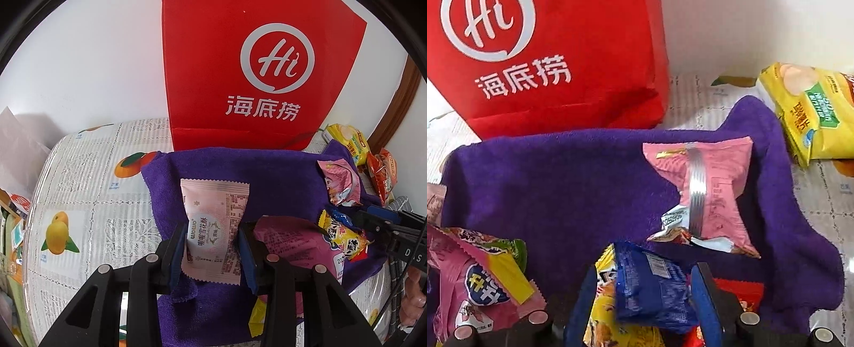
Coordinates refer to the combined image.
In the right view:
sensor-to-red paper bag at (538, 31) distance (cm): 15.1
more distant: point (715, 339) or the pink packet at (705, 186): pink packet at (705, 186)
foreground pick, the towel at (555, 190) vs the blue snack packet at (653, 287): blue snack packet
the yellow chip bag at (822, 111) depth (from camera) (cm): 17.5
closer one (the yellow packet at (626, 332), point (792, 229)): yellow packet at (626, 332)
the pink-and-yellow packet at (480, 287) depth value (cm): 11.0
